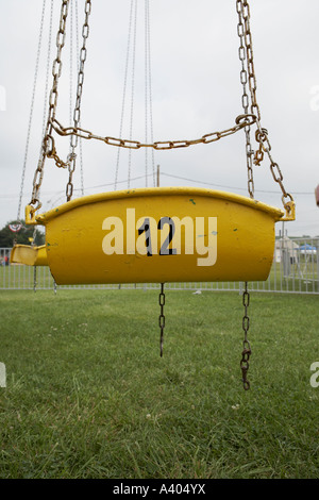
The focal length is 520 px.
**Whats the length of the yellow swing seat at pixel [160, 236]
[A] 48 centimetres [B] 23 centimetres [C] 100 centimetres [D] 208 centimetres**
[A]

